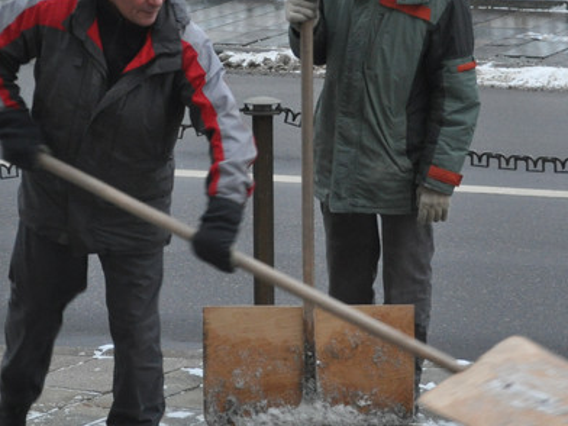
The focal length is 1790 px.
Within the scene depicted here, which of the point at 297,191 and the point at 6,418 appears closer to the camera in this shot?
the point at 6,418

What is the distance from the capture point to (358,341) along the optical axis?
19.2ft

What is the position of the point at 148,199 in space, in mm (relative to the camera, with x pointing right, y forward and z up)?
(-403, 5373, 42)

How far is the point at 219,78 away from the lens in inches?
208

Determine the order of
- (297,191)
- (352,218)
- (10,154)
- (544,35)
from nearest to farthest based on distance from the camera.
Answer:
(10,154)
(352,218)
(297,191)
(544,35)

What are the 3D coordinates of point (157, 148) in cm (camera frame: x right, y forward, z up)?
(-37, 533, 19)

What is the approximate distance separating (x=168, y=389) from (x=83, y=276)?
1058 millimetres

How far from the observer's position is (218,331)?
587cm

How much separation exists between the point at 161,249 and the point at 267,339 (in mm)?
632

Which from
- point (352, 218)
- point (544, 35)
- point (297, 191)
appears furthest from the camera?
point (544, 35)

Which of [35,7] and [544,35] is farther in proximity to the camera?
[544,35]

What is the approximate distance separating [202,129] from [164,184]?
273 mm

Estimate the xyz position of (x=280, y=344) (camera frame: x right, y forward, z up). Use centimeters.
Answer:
(-1, 589, -43)

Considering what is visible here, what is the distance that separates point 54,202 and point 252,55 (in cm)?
931

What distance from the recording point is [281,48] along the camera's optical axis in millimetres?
14948

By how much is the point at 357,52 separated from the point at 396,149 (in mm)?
343

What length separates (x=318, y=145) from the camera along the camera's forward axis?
602cm

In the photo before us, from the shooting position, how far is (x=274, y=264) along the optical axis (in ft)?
26.9

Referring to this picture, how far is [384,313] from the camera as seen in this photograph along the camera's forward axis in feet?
18.6

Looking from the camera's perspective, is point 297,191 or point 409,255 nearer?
point 409,255

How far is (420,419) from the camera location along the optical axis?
19.6 feet

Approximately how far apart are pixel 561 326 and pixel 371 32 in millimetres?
2047

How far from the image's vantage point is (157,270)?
548 cm
